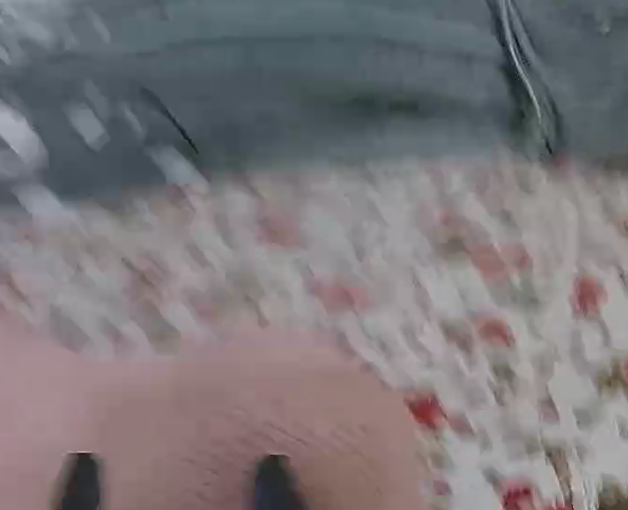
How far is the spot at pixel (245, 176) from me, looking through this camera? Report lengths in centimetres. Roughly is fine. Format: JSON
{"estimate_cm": 46}
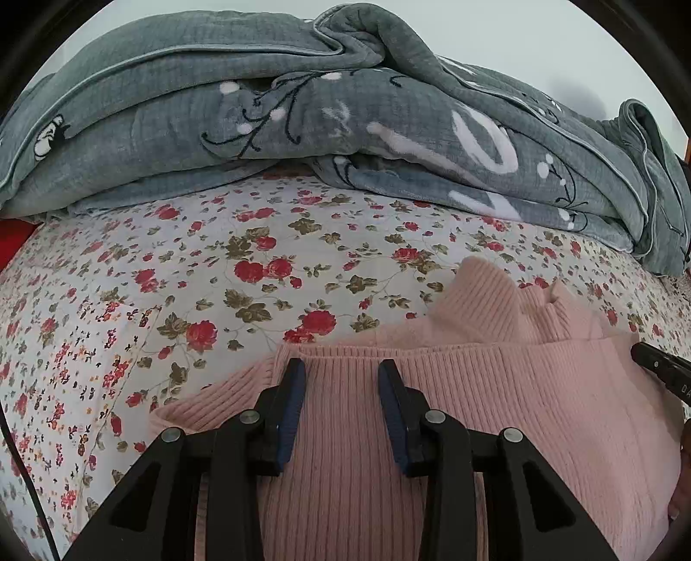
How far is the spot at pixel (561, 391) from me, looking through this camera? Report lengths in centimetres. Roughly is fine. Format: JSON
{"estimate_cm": 11}
